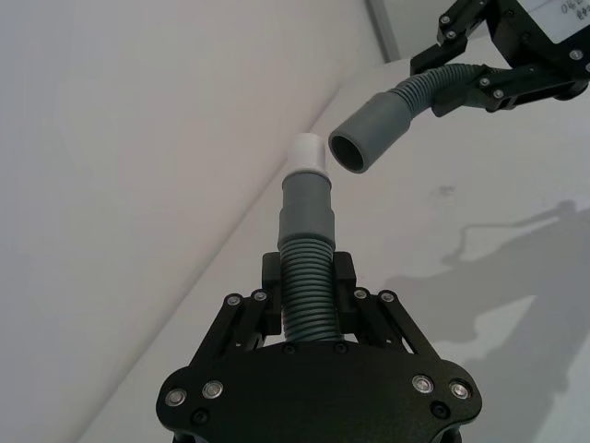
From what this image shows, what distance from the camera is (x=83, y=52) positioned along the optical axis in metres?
0.358

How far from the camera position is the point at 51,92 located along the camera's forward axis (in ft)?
1.099

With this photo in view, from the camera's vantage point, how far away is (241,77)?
54.0 cm

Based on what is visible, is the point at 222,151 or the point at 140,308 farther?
the point at 222,151

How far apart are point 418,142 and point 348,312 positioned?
1.478 ft

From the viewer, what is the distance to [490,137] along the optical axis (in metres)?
0.478

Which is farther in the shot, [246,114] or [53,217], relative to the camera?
[246,114]

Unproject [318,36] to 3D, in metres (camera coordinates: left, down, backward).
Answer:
(-0.048, -0.370, -0.715)

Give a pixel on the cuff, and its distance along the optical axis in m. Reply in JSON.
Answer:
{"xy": [369, 134], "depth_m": 0.166}

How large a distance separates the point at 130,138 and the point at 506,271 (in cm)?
39.3

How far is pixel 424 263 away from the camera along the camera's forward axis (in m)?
0.334

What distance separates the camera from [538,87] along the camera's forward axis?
6.81 inches

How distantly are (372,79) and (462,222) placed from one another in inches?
21.96

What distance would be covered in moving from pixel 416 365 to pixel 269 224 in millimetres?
376

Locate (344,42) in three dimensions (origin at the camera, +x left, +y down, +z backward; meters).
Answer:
(-0.114, -0.410, -0.822)

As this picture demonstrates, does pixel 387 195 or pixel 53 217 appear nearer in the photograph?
pixel 53 217

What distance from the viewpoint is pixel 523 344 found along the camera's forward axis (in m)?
0.245

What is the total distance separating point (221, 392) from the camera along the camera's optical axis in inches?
3.71
